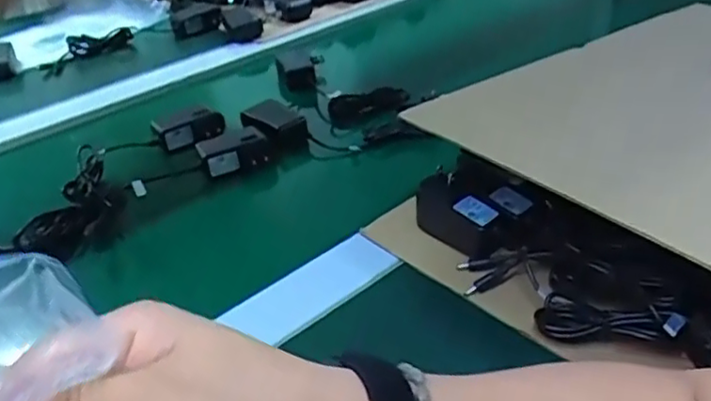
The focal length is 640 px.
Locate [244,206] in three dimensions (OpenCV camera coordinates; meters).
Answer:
(-0.119, 0.007, 0.689)

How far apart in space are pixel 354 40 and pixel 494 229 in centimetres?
66.2

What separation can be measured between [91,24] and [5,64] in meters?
0.15

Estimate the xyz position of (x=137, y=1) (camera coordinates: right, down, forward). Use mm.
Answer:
(-367, -335, 1086)

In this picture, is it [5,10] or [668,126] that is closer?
[668,126]

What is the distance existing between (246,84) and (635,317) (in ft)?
2.15

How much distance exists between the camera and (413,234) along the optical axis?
0.53 meters

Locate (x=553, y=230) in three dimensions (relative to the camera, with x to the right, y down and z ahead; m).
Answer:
(0.148, 0.022, 0.482)

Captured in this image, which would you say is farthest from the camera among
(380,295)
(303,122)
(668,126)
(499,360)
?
(668,126)

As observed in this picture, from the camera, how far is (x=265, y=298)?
49.5cm

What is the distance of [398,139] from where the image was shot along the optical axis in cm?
67.3

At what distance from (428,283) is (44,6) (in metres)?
0.99

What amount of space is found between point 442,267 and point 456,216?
42mm

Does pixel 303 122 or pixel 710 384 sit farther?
pixel 303 122

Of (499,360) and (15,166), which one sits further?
(15,166)

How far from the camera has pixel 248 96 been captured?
0.95 meters

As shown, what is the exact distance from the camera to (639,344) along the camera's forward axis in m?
0.41

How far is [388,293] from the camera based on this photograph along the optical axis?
48.6 centimetres

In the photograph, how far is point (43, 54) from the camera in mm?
938

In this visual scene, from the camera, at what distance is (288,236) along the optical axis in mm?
712

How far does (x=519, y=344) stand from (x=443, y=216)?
0.377ft

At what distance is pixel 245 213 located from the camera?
68.6 centimetres

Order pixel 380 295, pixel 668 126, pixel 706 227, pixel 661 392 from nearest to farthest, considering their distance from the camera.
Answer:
1. pixel 661 392
2. pixel 380 295
3. pixel 706 227
4. pixel 668 126
